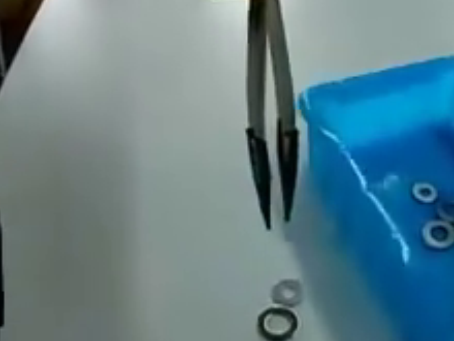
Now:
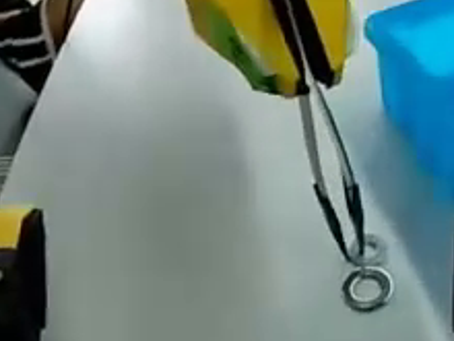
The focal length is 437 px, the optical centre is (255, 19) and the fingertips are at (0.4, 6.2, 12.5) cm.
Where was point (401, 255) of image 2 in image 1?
[309, 299]
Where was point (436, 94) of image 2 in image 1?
[356, 163]
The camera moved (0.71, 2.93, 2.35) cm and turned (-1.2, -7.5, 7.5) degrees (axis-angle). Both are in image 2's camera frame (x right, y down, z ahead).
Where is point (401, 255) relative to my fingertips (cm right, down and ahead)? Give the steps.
Same point in image 1: (309, 299)
Lens distortion: too large to triangulate
Estimated depth ≈ 14.6 cm
Right of the camera ≈ 5.7 cm
Down from the camera ≈ 9.2 cm
Offset = (right, down, depth) - fingertips = (5.7, 9.2, 14.6) - (0.4, 6.2, 12.5) = (5.3, 3.0, 2.1) cm
Would the fingertips close on that exact spot? no
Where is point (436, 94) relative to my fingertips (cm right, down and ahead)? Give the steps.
Same point in image 1: (356, 163)
Lens distortion: too large to triangulate
Estimated depth ≈ 15.8 cm
Right of the camera ≈ 7.0 cm
Down from the camera ≈ 2.9 cm
Offset = (right, down, depth) - fingertips = (7.0, 2.9, 15.8) - (0.4, 6.2, 12.5) = (6.6, -3.3, 3.3) cm
Would the fingertips close on that exact spot? no
